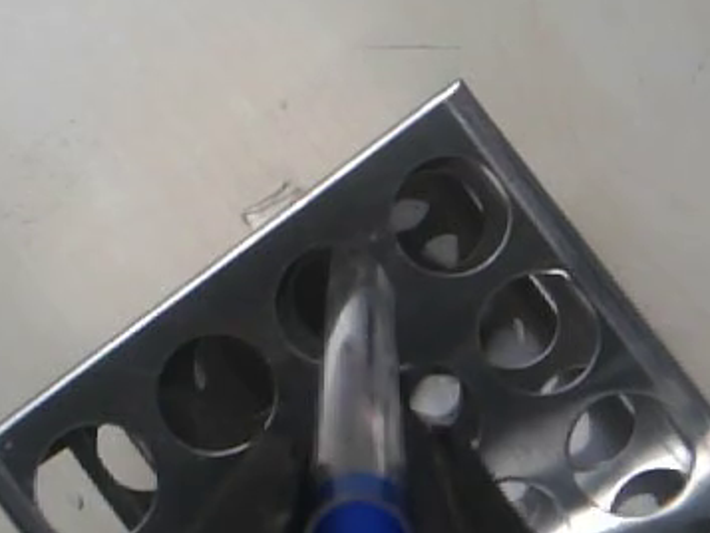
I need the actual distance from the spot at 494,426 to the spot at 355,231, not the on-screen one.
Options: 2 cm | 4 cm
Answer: 4 cm
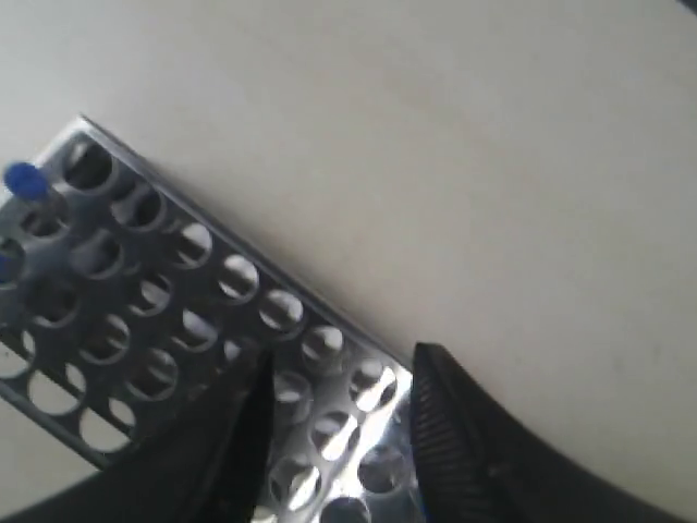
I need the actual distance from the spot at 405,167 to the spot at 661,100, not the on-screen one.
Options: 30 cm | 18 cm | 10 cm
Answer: 18 cm
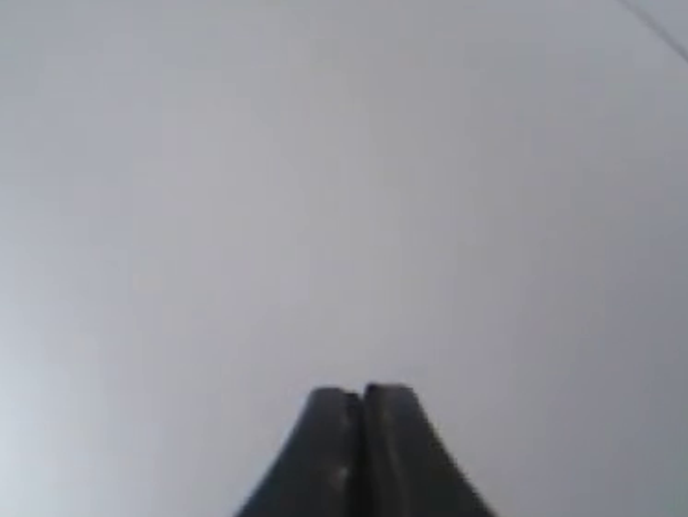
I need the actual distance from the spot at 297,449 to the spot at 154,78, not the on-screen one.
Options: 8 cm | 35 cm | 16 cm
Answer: 35 cm
